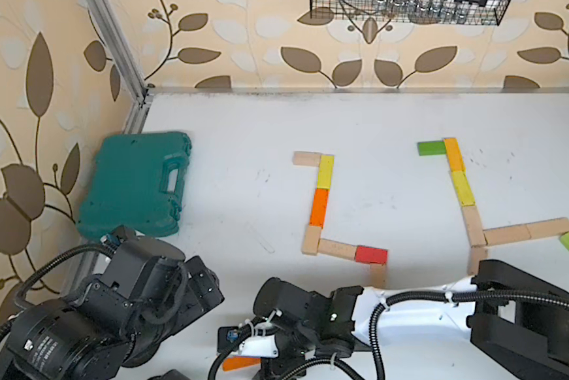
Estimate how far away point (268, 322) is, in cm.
65.1
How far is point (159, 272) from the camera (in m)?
0.47
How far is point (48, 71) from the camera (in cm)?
91.2
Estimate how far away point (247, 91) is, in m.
1.24
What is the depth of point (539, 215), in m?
1.00
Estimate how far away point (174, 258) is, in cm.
47.8
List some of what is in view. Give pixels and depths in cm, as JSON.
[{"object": "wooden block", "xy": [505, 234], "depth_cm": 96.6}, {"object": "orange-yellow block", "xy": [453, 148], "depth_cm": 110.1}, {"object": "wooden block upright", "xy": [551, 227], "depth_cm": 97.8}, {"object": "orange block upright", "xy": [317, 214], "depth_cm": 99.8}]
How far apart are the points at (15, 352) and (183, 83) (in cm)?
91.8
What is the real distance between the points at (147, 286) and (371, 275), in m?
0.52
